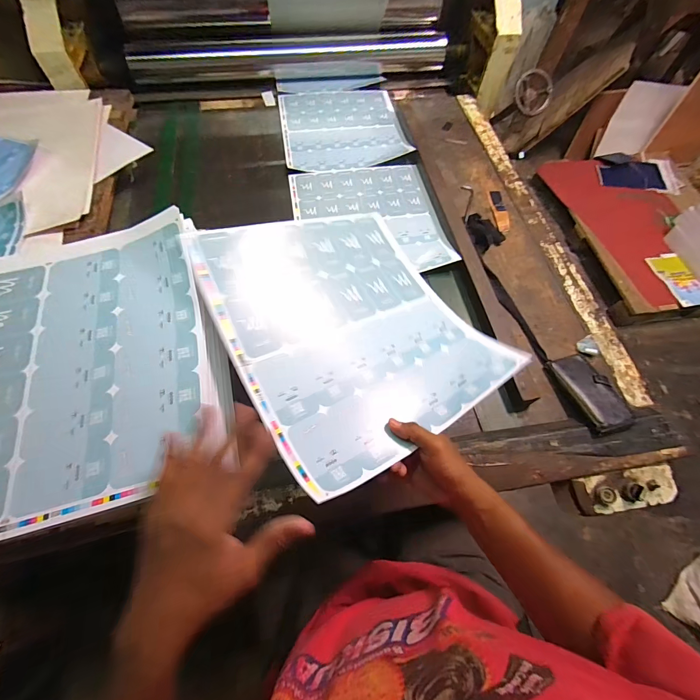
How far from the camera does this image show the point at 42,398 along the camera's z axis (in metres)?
0.385

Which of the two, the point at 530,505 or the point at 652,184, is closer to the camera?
the point at 530,505

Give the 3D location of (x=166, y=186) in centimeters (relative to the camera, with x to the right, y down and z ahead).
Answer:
(-49.2, -43.8, 92.0)

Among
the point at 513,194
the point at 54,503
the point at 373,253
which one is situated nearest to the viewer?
the point at 54,503

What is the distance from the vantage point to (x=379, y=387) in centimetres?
46.7

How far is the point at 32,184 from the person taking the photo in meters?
0.744

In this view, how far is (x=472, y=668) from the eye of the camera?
10.26 inches

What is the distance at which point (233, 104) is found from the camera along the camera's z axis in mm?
1113

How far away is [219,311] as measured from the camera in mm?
447

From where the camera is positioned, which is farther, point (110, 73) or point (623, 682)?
point (110, 73)

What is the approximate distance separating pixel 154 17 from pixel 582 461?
1612 millimetres

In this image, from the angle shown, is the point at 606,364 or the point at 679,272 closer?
the point at 606,364

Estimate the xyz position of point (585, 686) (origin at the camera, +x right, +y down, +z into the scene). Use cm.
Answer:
(16.1, 23.1, 23.5)

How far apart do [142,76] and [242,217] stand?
64.9cm

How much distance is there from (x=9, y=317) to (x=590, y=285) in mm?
2273

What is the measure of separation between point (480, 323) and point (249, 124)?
3.028ft

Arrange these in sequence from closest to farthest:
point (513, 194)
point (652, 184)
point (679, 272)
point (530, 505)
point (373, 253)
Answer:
point (373, 253) < point (513, 194) < point (530, 505) < point (679, 272) < point (652, 184)

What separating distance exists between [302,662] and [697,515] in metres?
1.924

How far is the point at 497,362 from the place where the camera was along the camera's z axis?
0.496 meters

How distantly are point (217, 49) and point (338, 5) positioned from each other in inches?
16.12

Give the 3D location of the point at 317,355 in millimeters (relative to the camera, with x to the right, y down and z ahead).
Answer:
(-44, 8, 474)

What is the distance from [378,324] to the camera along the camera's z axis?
0.531 metres

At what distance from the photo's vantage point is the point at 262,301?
481 mm
